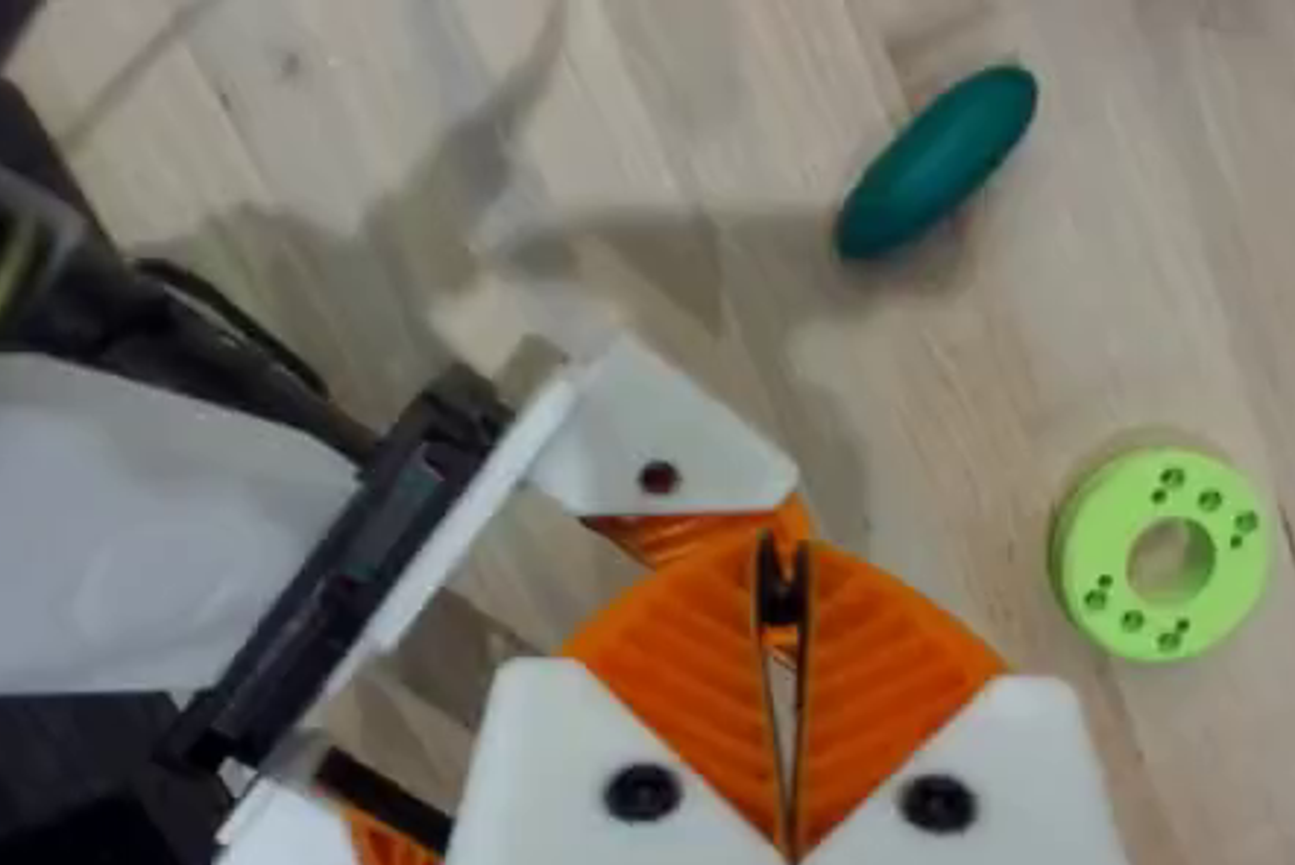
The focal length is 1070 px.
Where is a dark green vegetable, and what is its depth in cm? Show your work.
Position in the image: (933, 159)
Edge pixels: (841, 258), (1028, 72)
Apparent span = √((1028 − 841)² + (258 − 72)²) = 264 px
Real span ≈ 9.2 cm
Depth = focal length × real span / apparent span = 1070 × 9.2 / 264 = 37.3 cm
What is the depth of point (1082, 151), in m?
0.412
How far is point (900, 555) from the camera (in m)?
0.443
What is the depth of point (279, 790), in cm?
25.0
